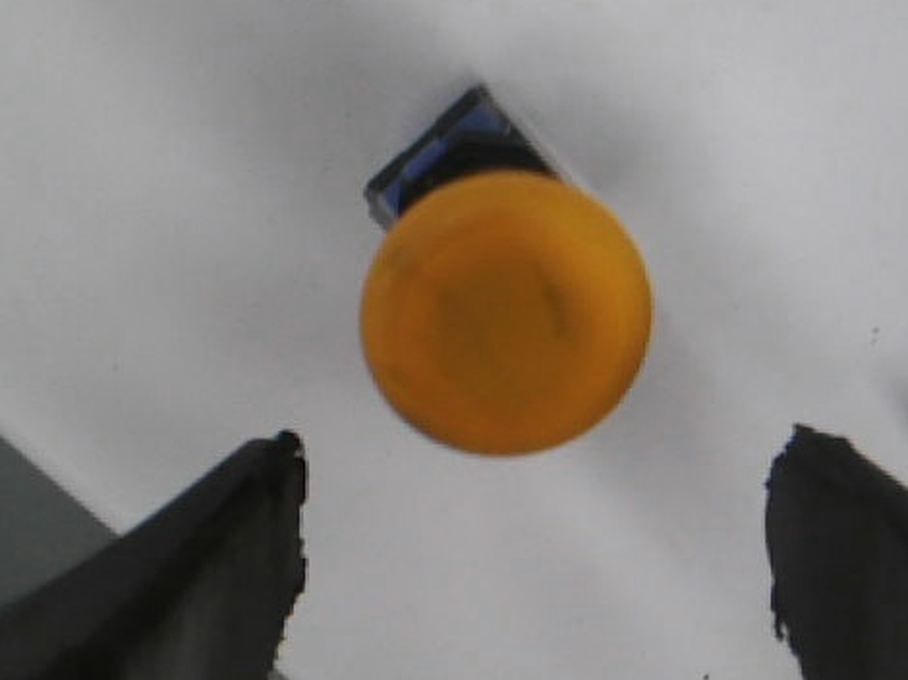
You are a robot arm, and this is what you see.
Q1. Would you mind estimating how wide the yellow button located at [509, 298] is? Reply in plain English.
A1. Width-wise, the yellow button located at [509, 298] comes in at 37 mm.

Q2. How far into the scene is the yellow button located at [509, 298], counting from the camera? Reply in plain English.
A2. By my estimate, the yellow button located at [509, 298] is 120 mm from the camera.

